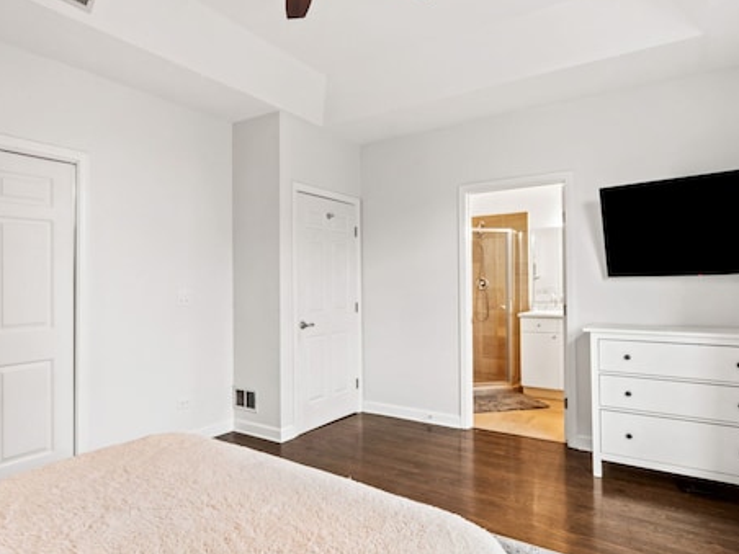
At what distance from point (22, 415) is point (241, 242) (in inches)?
72.3

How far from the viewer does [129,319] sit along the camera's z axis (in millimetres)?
3352

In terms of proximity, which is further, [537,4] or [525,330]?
[525,330]

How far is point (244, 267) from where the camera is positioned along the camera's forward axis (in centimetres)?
398

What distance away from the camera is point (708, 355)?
265cm

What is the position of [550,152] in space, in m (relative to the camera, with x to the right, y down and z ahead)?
(1.35, -0.93, 3.60)

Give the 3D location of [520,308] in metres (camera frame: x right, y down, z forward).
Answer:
(1.78, 0.36, 5.66)

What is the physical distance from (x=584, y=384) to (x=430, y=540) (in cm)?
275

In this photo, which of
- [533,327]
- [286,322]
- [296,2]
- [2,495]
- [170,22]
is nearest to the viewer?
[2,495]

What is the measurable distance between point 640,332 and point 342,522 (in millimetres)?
2373

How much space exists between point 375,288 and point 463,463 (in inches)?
70.8

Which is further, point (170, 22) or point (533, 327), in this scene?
point (533, 327)

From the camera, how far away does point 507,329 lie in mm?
5583

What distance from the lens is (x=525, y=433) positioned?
386 centimetres

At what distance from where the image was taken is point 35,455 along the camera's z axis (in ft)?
9.53

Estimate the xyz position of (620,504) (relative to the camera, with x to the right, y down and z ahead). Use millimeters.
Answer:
(1376, 1244, 2622)

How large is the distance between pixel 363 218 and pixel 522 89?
1.85 metres

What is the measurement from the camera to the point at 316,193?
4104 mm

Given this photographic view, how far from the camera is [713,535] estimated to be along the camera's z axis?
229 cm

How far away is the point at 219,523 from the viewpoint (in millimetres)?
1193

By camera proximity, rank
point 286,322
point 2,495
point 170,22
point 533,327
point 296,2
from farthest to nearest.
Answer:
point 533,327 > point 286,322 > point 170,22 > point 296,2 > point 2,495

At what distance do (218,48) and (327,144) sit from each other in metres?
1.28

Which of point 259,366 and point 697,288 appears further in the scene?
point 259,366
